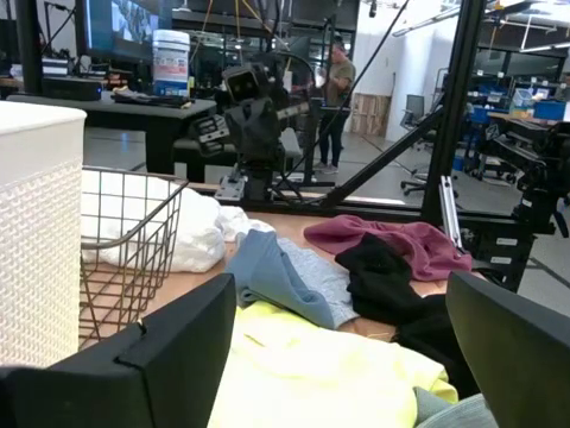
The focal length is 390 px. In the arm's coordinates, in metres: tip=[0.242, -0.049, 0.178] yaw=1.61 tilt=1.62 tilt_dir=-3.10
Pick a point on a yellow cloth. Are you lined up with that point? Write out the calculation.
Yellow cloth: at (312, 356)
Spot straight below the gripper: below the picture
Gap right in the picture ≈ 0.012 m
Gap up in the picture ≈ 0.157 m
Picture right, in the arm's axes = (cos(yaw), sin(yaw)) = (cos(1.61), sin(1.61)) = (-0.039, 0.999)
Picture up, in the arm's axes = (-sin(yaw), cos(yaw)) = (-0.999, -0.039)
Move = gap right × picture right + gap up × picture up = 0.012 × (-0.039, 0.999) + 0.157 × (-0.999, -0.039) = (-0.157, 0.006) m
New position = tip + move = (0.242, -0.049) + (-0.157, 0.006) = (0.085, -0.043) m
Distance to move = √((-0.157)² + 0.006²) = 0.157 m
Lined up (within 0.02 m)? 0.157 ≥ 0.02, so no
